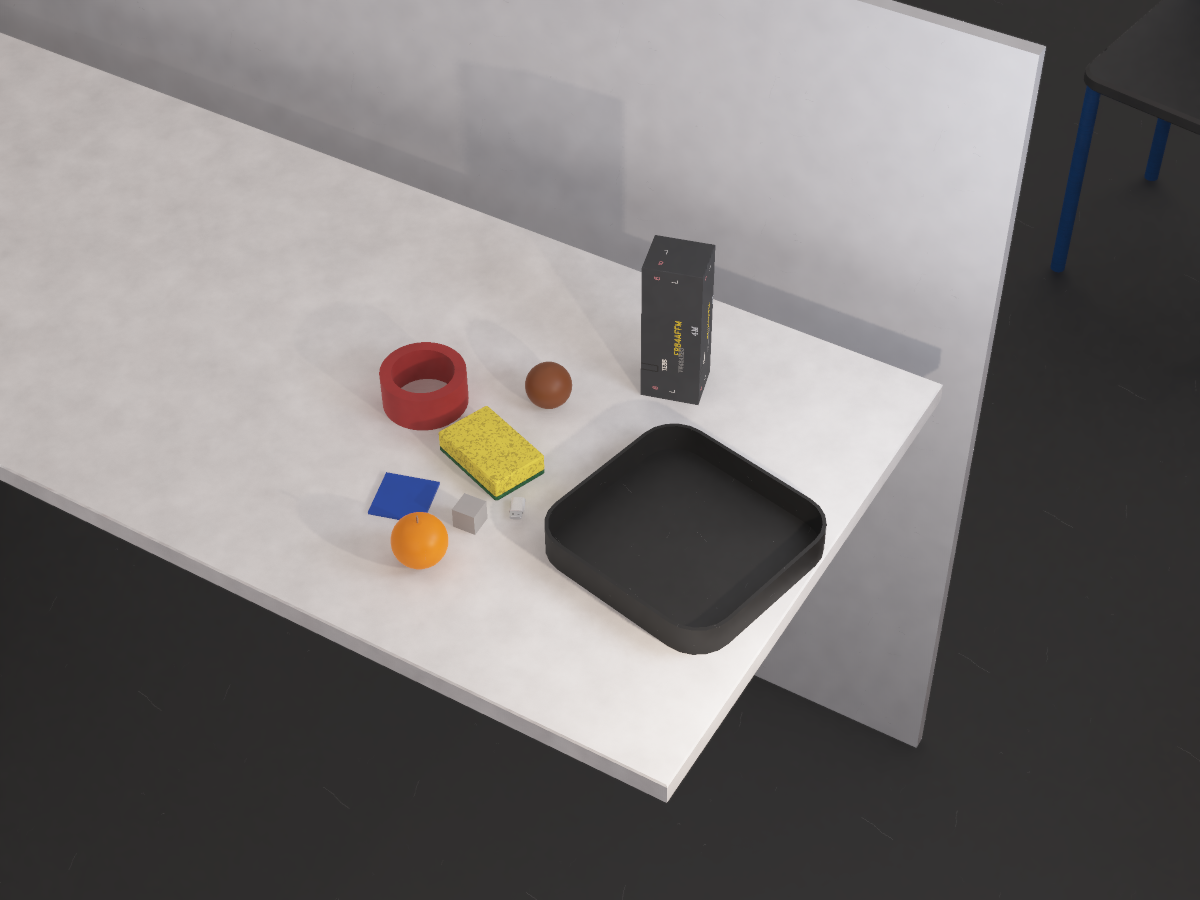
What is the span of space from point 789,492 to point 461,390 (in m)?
0.413

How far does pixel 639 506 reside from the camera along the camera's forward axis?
2243 millimetres

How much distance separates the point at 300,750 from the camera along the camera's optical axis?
308.7 cm

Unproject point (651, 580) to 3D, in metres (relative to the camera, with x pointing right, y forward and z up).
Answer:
(0.057, 2.164, -0.144)

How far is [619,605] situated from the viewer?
2127mm

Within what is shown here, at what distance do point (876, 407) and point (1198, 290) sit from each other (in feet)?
5.676

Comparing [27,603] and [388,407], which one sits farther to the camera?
[27,603]

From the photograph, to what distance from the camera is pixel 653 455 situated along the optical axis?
230.1 centimetres

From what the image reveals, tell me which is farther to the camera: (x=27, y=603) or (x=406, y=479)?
(x=27, y=603)

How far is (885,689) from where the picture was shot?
3029 millimetres

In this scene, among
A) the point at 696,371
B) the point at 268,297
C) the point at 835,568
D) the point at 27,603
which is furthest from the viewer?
the point at 27,603

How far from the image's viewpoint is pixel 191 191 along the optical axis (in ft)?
8.752

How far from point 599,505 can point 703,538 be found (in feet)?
0.419

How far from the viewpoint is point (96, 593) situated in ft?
10.891

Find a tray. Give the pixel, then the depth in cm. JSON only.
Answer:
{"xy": [685, 537], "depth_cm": 220.9}

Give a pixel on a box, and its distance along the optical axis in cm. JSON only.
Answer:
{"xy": [676, 319], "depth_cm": 227.6}

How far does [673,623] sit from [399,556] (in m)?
0.316

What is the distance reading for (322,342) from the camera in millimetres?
2449

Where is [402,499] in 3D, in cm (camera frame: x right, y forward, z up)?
(-22.6, 225.3, -5.7)
